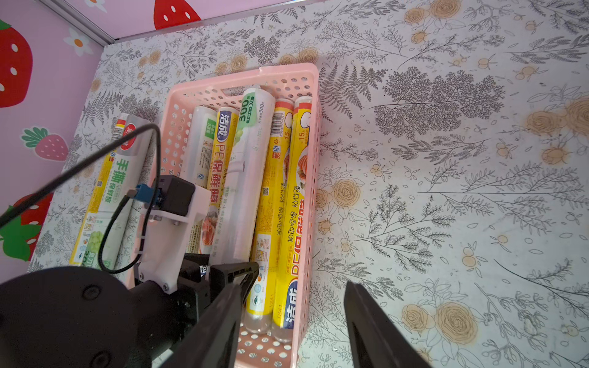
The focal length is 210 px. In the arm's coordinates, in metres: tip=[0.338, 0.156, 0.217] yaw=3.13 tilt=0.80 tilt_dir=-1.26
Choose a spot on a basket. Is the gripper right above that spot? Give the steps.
Basket: at (291, 82)
Spot straight below the gripper: (337, 264)
Error right in the image: about -0.044 m
Error up in the image: about 0.230 m
Image right, in the arm's axes = (cos(yaw), sin(yaw)) = (cos(3.13), sin(3.13)) = (-1.000, 0.012)
Image up, in the arm's axes = (-sin(yaw), cos(yaw)) = (-0.012, -1.000)
Move = error right * image right + error up * image up = -0.044 * (-1.000, 0.012) + 0.230 * (-0.012, -1.000) = (0.041, -0.231) m
New position = tip + move = (0.338, 0.156) + (0.041, -0.231) = (0.379, -0.075) m
Length of the move = sqrt(0.041^2 + (-0.231)^2) = 0.235 m
Lined up (within 0.02 m)? 0.235 >= 0.02, so no
